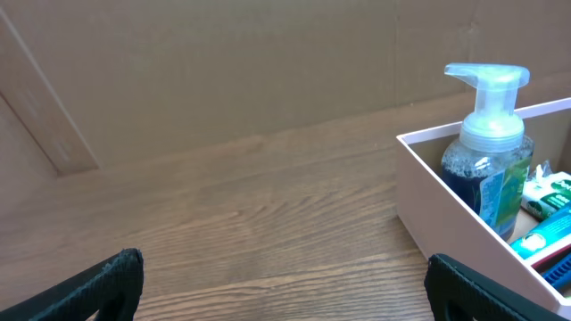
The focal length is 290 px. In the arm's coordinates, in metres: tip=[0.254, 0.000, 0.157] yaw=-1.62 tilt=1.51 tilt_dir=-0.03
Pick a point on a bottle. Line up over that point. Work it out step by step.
Bottle: at (486, 159)
Where the gripper would land: below the picture
Gap right in the picture ≈ 0.148 m
Gap up in the picture ≈ 0.131 m
Picture right, in the arm's axes = (cos(yaw), sin(yaw)) = (cos(-1.62), sin(-1.62)) = (-0.049, -0.999)
Picture up, in the arm's axes = (-sin(yaw), cos(yaw)) = (0.999, -0.049)
Move = gap right * picture right + gap up * picture up = 0.148 * (-0.049, -0.999) + 0.131 * (0.999, -0.049) = (0.124, -0.154) m
New position = tip + move = (0.254, 0.000) + (0.124, -0.154) = (0.378, -0.154) m
Length of the move = sqrt(0.124^2 + (-0.154)^2) = 0.198 m
Lined up to begin with (within 0.02 m)? 0.198 >= 0.02, so no
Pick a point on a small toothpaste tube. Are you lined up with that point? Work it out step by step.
Small toothpaste tube: at (546, 242)
Where the gripper would land: below the picture
Gap right in the picture ≈ 0.190 m
Gap up in the picture ≈ 0.106 m
Picture right, in the arm's axes = (cos(yaw), sin(yaw)) = (cos(-1.62), sin(-1.62)) = (-0.049, -0.999)
Picture up, in the arm's axes = (-sin(yaw), cos(yaw)) = (0.999, -0.049)
Move = gap right * picture right + gap up * picture up = 0.190 * (-0.049, -0.999) + 0.106 * (0.999, -0.049) = (0.097, -0.195) m
New position = tip + move = (0.254, 0.000) + (0.097, -0.195) = (0.351, -0.195) m
Length of the move = sqrt(0.097^2 + (-0.195)^2) = 0.218 m
Lined up (within 0.02 m)? 0.218 >= 0.02, so no
